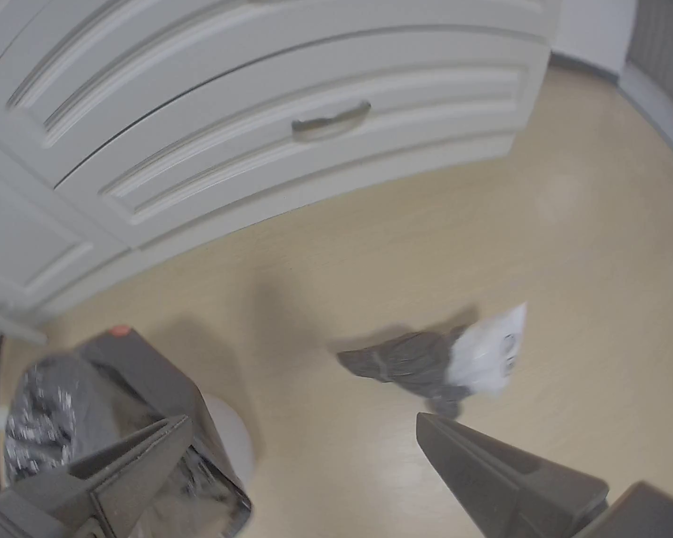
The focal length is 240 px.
range point 504,222 to point 338,191 (cm)	31.0
range point 434,341 to point 204,205 (cm)	38.2
range point 485,156 to point 324,275 (cm)	42.8
point 485,156 range from camera (cm)	46.8
viewer distance to point 504,222 (cm)	40.9
depth reading for point 204,205 (cm)	35.9
point 434,341 depth value (cm)	24.6
